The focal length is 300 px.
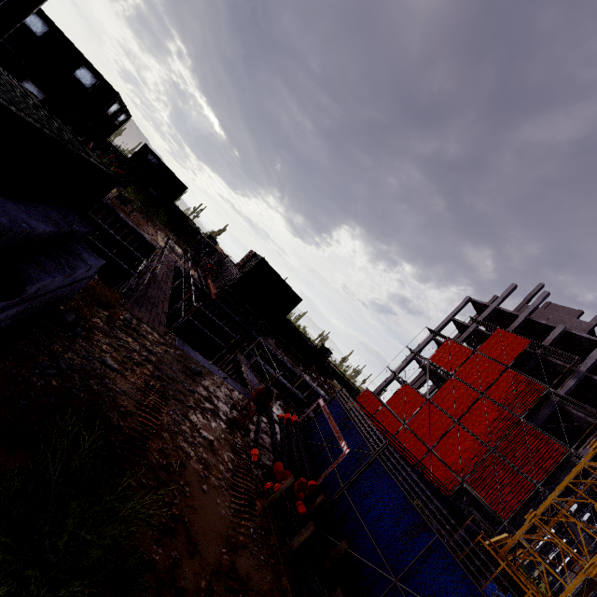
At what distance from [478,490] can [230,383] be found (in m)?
30.1

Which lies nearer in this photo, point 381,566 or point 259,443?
point 381,566

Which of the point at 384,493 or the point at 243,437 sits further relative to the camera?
the point at 243,437

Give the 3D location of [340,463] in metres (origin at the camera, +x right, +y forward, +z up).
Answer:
(1.14, 8.20, -4.52)

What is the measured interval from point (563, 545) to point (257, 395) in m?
18.2

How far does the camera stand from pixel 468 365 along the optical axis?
1359 inches

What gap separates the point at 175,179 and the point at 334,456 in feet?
118

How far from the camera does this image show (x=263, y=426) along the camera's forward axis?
9.94 metres

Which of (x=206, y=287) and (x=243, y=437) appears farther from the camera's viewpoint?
(x=206, y=287)

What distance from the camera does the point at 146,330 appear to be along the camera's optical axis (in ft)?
28.0

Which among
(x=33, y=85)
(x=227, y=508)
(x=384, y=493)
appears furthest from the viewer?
(x=33, y=85)

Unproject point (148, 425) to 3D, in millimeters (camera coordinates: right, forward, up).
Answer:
(-2667, 5316, -2268)

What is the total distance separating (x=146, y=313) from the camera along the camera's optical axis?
9406 mm

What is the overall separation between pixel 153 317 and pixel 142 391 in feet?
13.5

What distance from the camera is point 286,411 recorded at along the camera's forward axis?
44.4 ft

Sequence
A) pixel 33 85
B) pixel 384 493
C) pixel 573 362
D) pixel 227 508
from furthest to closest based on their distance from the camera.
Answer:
pixel 573 362 > pixel 33 85 > pixel 384 493 > pixel 227 508

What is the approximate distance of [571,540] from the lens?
99.1 feet

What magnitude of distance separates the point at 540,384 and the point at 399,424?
1454 centimetres

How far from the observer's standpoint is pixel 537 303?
36.4m

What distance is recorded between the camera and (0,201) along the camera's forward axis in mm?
4043

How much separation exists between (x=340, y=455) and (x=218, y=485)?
3.95 meters

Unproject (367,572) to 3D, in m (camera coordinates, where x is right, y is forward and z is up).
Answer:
(1.35, 5.87, -5.38)

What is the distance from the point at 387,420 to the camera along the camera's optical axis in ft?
119
